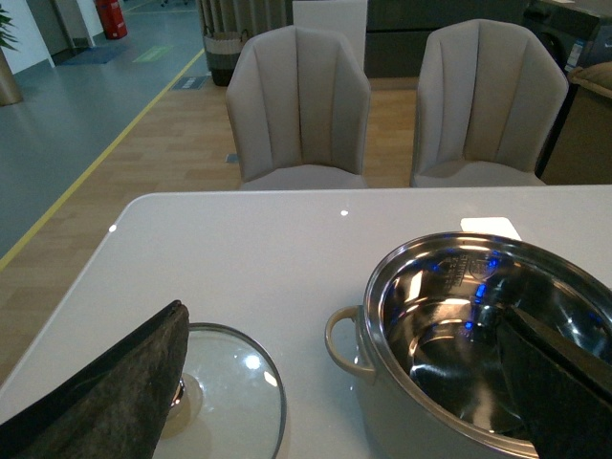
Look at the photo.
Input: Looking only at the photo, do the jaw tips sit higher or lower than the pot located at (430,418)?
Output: higher
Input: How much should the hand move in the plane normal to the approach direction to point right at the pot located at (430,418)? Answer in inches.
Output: right 3.2 inches, down 7.2 inches
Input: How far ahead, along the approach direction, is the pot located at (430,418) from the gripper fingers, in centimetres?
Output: 9.5 centimetres
